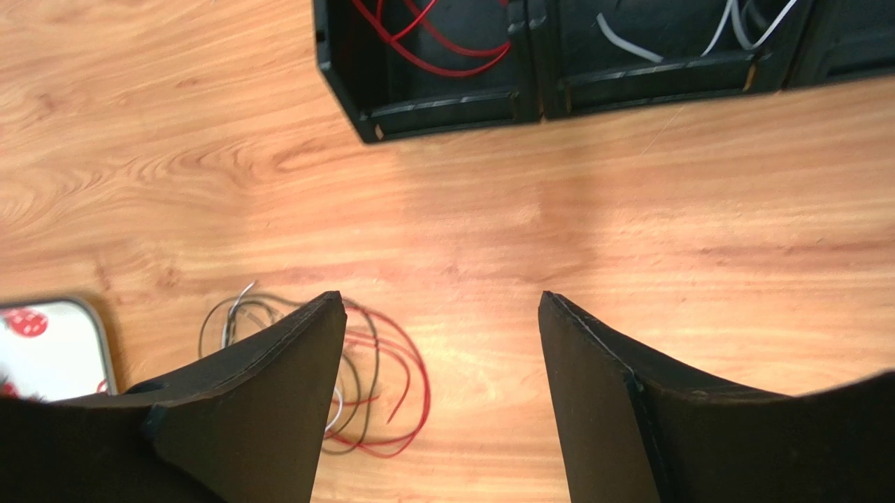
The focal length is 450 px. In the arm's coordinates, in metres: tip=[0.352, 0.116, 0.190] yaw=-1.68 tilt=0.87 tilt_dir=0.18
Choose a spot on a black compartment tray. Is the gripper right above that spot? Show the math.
Black compartment tray: at (441, 110)
Spot straight below the gripper: (524, 259)
Offset right in the picture ≈ -0.042 m
Offset up in the picture ≈ 0.094 m
Picture right, in the arm's axes = (cos(yaw), sin(yaw)) = (cos(-1.68), sin(-1.68)) = (-0.109, -0.994)
Picture up, in the arm's axes = (-sin(yaw), cos(yaw)) = (0.994, -0.109)
Move = offset right × picture right + offset up × picture up = -0.042 × (-0.109, -0.994) + 0.094 × (0.994, -0.109) = (0.098, 0.032) m
New position = tip + move = (0.352, 0.116) + (0.098, 0.032) = (0.450, 0.148) m
Distance to move = √(0.098² + 0.032²) = 0.103 m
Lined up (within 0.02 m)? 0.103 ≥ 0.02, so no
